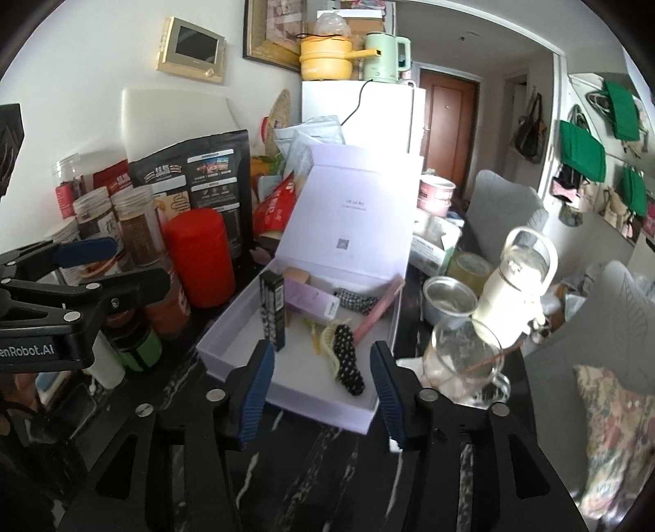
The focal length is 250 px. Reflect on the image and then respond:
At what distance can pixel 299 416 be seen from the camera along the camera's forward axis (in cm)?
26.6

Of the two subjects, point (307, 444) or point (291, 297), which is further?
point (291, 297)

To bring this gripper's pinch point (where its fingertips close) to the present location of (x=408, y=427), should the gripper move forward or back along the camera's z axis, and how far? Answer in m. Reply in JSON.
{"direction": "back", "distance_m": 0.059}

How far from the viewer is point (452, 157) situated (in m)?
3.104

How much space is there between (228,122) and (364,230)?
1.735ft

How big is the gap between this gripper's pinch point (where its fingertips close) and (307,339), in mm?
235

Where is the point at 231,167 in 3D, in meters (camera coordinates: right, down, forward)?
(-0.162, -0.200, 0.399)

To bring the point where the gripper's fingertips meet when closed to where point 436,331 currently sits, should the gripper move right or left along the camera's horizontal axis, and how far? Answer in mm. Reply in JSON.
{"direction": "right", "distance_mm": 115}

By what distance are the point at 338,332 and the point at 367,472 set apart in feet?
0.607

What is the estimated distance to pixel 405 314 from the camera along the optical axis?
0.407m

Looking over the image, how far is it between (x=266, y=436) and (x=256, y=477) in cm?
5.3

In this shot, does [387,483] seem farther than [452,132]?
No

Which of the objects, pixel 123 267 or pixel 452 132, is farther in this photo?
pixel 452 132

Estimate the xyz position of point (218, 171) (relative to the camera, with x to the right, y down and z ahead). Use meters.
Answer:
(-0.187, -0.193, 0.397)

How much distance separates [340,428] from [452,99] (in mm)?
4058

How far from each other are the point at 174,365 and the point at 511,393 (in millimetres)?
500

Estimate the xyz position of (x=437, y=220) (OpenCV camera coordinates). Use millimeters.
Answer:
(234, -118, 462)

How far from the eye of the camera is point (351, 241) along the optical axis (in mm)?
416

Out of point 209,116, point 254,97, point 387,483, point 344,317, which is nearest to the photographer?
point 387,483

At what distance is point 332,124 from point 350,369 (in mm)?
556

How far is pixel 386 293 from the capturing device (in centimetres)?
36.3

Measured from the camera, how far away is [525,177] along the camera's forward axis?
152.0cm

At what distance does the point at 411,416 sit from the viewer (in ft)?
0.243

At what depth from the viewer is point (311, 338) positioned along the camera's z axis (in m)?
0.359

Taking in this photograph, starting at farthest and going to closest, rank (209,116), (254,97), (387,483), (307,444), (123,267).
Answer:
(254,97) → (209,116) → (123,267) → (307,444) → (387,483)

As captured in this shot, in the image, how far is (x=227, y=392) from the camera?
8.1 cm

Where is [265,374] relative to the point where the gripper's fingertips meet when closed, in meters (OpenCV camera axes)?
(-0.026, 0.006, -0.025)
